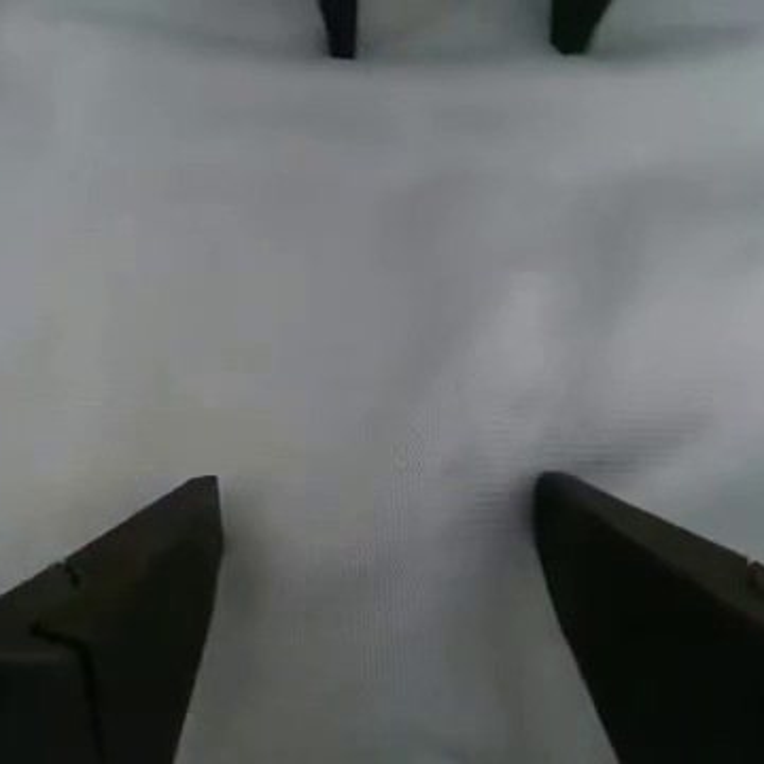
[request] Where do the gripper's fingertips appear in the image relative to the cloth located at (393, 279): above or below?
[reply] In the image, the gripper's fingertips are below the cloth located at (393, 279).
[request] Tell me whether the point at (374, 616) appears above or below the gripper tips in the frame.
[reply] The point at (374, 616) appears below the gripper tips in the frame.
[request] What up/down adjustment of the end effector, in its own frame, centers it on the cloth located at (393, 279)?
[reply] Move 1.3 inches up.
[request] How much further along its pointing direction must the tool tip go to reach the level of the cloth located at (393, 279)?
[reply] Around 0.7 inches to go.
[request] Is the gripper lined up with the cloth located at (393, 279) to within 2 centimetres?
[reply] No.
